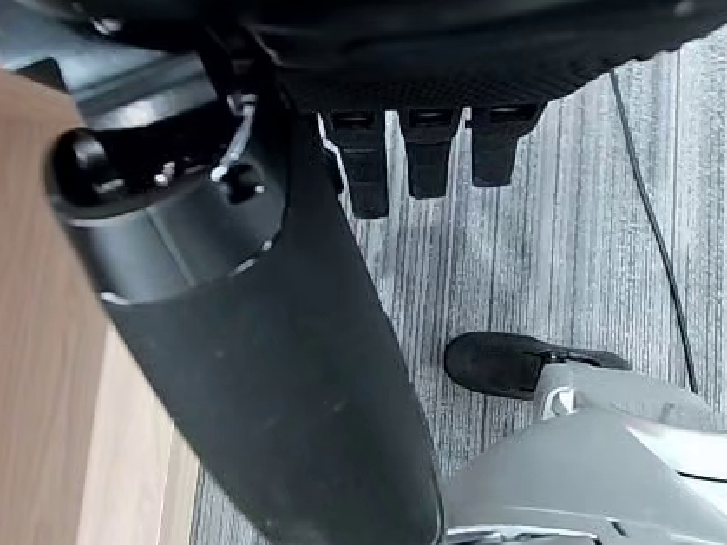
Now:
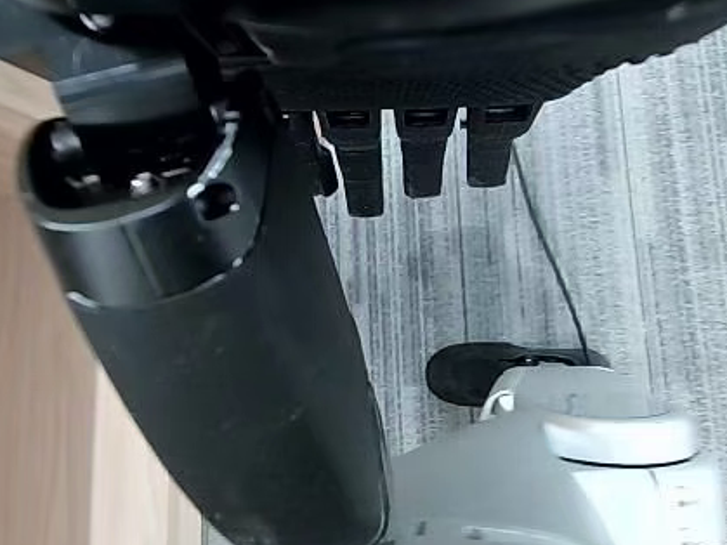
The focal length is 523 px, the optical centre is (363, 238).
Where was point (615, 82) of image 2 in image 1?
[674, 90]
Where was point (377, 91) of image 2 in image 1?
on the gripper
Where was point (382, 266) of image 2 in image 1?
[412, 244]
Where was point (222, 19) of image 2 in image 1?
on the gripper
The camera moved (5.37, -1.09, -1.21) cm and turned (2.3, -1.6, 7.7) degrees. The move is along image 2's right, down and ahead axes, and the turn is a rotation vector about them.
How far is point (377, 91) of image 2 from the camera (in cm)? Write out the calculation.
Match in image 1: it moves with the camera, so can't triangulate
Estimated depth ≈ 6.8 cm
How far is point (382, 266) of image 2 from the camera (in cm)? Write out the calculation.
Match in image 1: (412, 244)
Lens distortion: small
Corrected for the turn = (412, 244) rotated by (-2.3, 1.6, -7.7) degrees = (429, 257)
Disparity in x = 429 − 382 = 47 px
Pixels from centre = 429 − 363 = 66 px
Depth = (focal length × move right − pixels from centre × move ahead) ÷ disparity = (523 × 5.37 − 66 × (-1.21)) ÷ 47 = (2808.51 − (-79.86)) ÷ 47 = 2888.37 ÷ 47 = 61.5 cm
